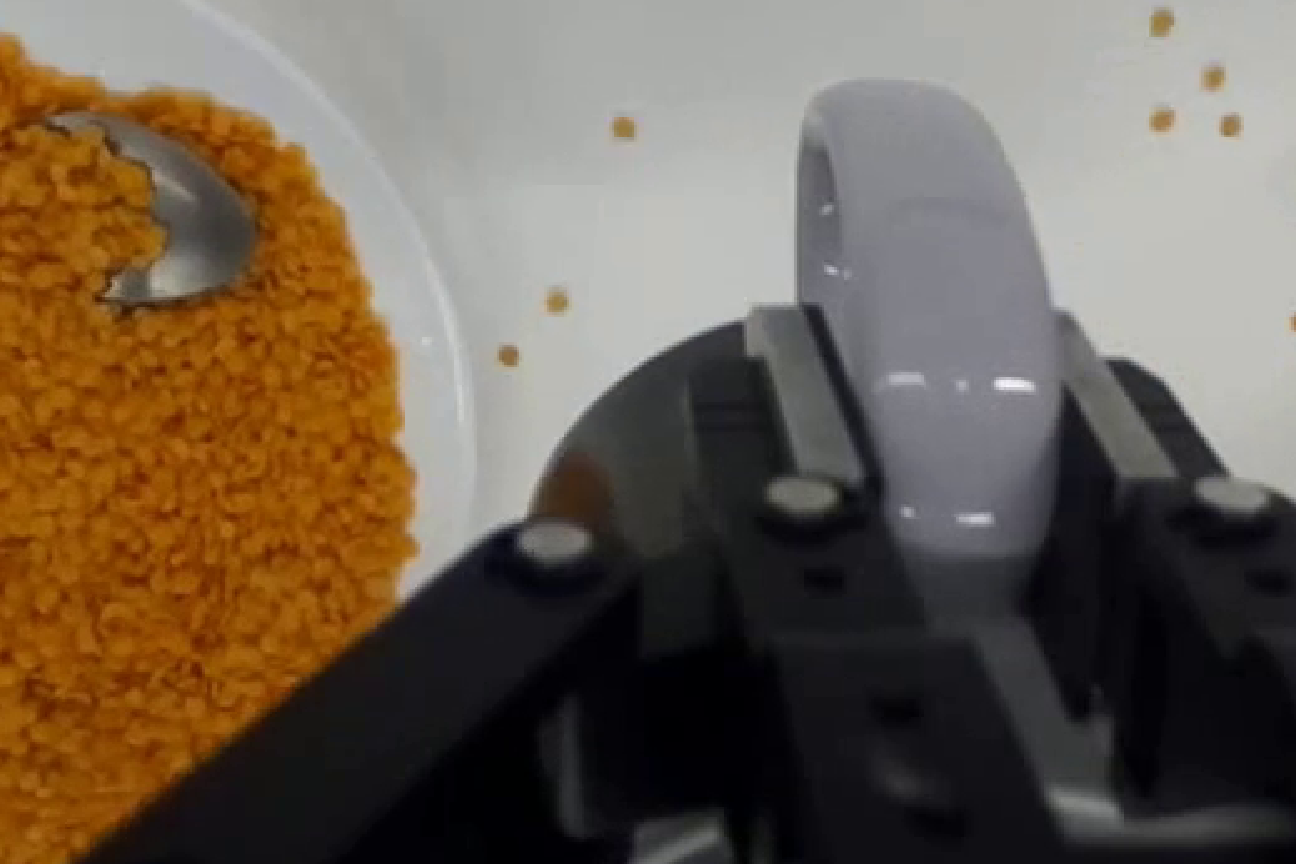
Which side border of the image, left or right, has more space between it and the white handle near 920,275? left
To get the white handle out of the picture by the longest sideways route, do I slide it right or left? left
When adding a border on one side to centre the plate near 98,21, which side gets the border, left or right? left
